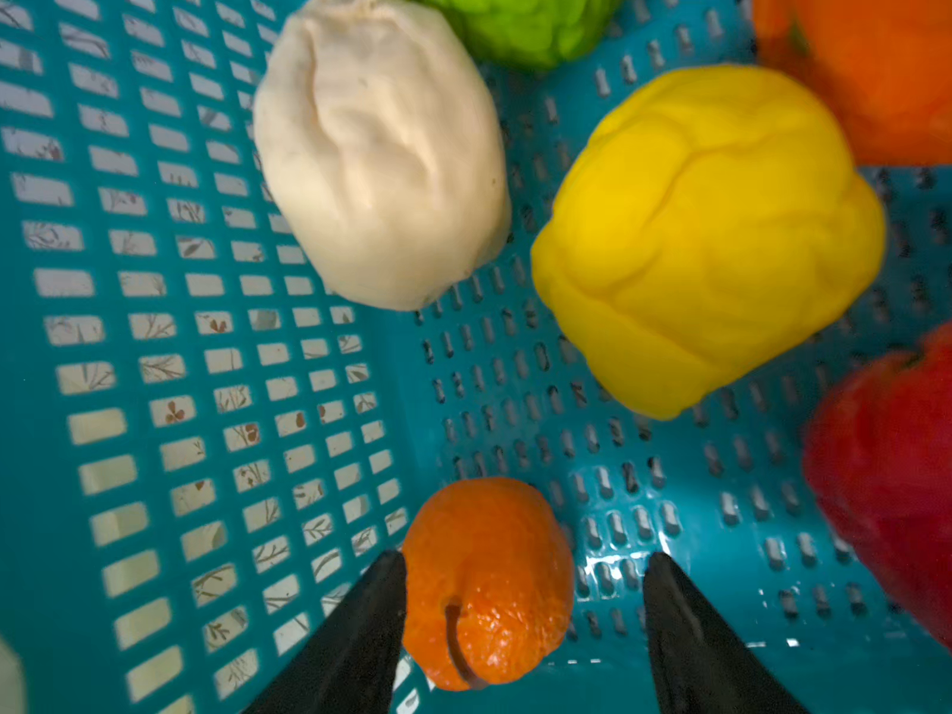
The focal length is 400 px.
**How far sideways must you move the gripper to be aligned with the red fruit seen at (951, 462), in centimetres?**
7.1 centimetres right

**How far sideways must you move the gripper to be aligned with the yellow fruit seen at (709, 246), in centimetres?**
3.3 centimetres right

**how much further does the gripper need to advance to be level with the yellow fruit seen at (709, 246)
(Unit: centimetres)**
approx. 0.8 centimetres

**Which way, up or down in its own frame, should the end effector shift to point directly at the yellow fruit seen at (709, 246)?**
up

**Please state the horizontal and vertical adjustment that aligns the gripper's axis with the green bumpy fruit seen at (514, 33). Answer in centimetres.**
0.1 centimetres left and 10.9 centimetres up

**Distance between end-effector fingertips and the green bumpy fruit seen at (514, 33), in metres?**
approx. 0.127 metres

